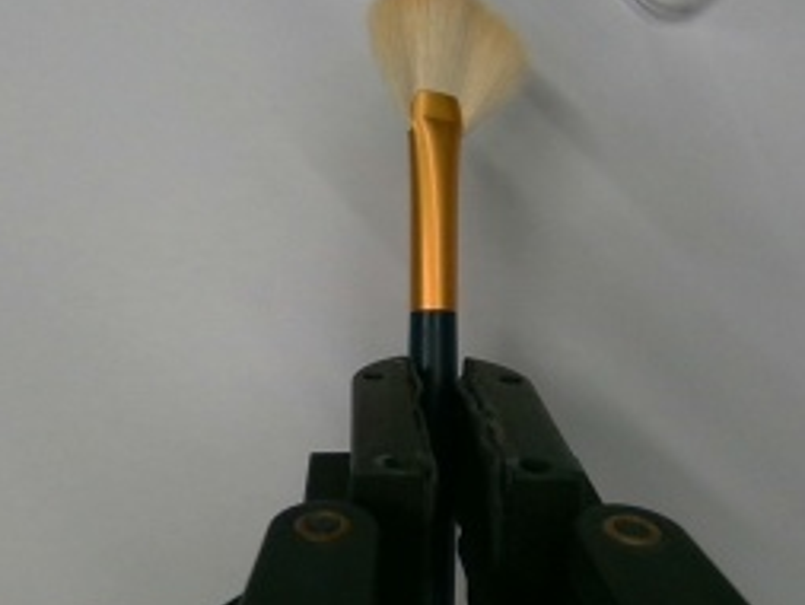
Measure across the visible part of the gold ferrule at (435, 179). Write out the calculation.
Real span ~ 2.8 cm
Opposite edges: (435, 93), (435, 307)
Apparent span = 307 - 93 = 214 px
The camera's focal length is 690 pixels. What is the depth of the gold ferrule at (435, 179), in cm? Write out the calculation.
Distance from the camera = focal length * real span / apparent span = 690 * 2.8 / 214 = 9.0 cm
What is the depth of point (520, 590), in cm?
7.1
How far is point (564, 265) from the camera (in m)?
0.131
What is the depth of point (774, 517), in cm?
11.9
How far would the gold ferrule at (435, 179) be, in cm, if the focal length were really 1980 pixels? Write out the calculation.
Distance from the camera = focal length * real span / apparent span = 1980 * 2.8 / 214 = 25.9 cm
